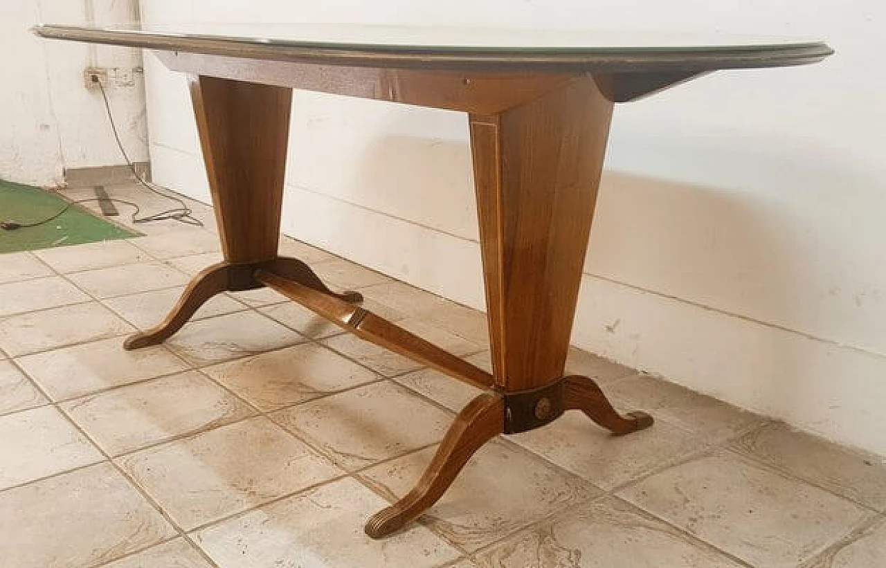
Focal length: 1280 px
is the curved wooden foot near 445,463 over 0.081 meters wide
no
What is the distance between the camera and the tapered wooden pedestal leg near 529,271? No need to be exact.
2.6 meters
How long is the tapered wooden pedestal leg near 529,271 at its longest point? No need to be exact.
0.9 meters
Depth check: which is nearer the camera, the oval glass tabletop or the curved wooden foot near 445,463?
the oval glass tabletop
